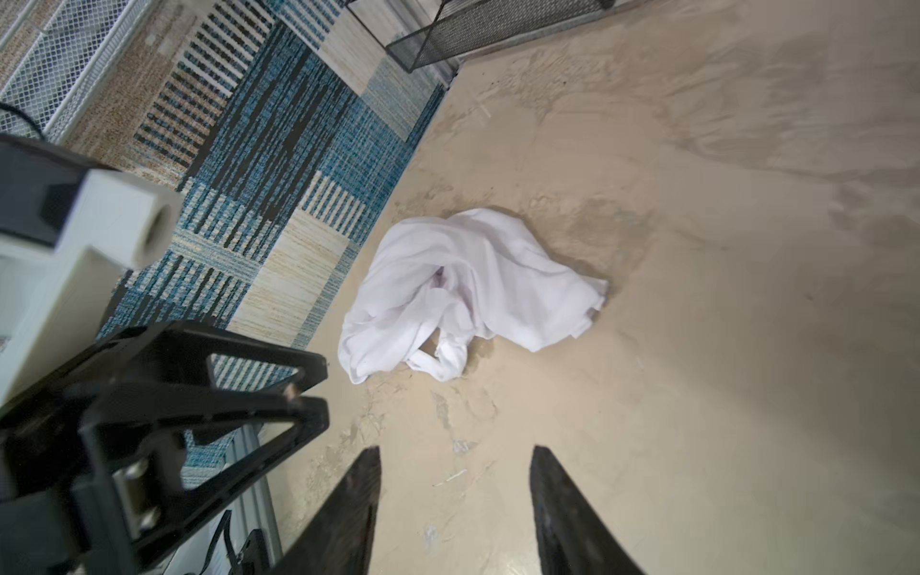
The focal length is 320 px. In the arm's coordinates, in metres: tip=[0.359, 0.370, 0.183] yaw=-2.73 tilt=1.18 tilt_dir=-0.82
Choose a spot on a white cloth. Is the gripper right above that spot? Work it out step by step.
White cloth: at (461, 274)
Spot straight below the gripper: (618, 492)
Offset right in the picture ≈ -0.091 m
Offset up in the picture ≈ 0.177 m
Picture right, in the arm's axes = (cos(yaw), sin(yaw)) = (cos(-2.73), sin(-2.73)) = (-0.916, -0.400)
Picture up, in the arm's axes = (-sin(yaw), cos(yaw)) = (0.400, -0.916)
Move = offset right * picture right + offset up * picture up = -0.091 * (-0.916, -0.400) + 0.177 * (0.400, -0.916) = (0.154, -0.126) m
Goal = tip + move = (0.359, 0.370) + (0.154, -0.126) = (0.513, 0.244) m
Distance to move = sqrt(0.154^2 + (-0.126)^2) = 0.199 m
Lined up (within 0.02 m)? 0.199 >= 0.02, so no
